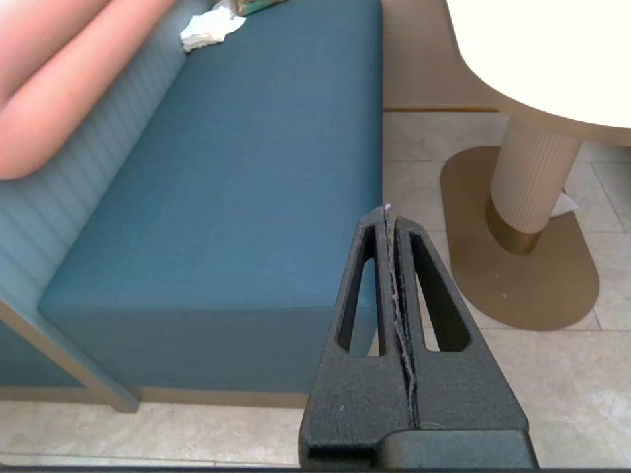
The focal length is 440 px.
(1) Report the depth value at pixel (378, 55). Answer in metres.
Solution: Roughly 1.106 metres.
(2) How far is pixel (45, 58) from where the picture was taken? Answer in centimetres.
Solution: Estimated at 59.5 centimetres.
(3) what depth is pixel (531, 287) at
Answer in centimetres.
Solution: Somewhere near 112.9 centimetres.
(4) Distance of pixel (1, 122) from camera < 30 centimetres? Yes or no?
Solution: no
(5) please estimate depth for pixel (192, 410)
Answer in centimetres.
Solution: It's 98.6 centimetres away.
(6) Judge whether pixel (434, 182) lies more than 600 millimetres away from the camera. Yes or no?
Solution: yes
